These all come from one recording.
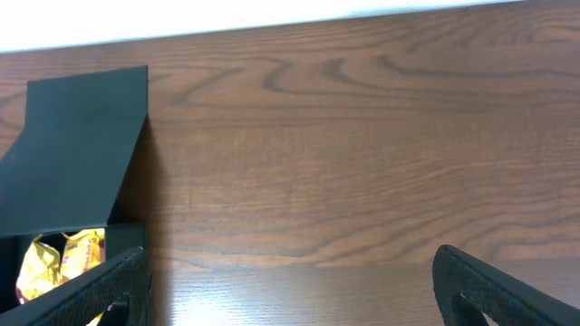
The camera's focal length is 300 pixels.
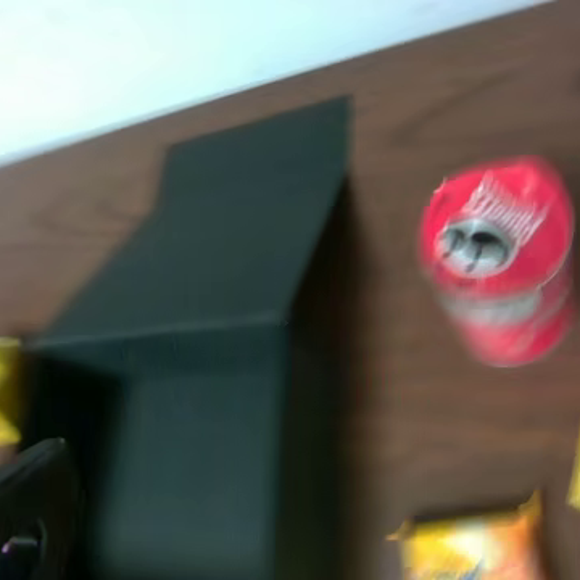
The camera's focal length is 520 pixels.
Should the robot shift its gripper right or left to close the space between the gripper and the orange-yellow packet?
right
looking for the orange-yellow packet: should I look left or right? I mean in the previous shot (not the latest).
left
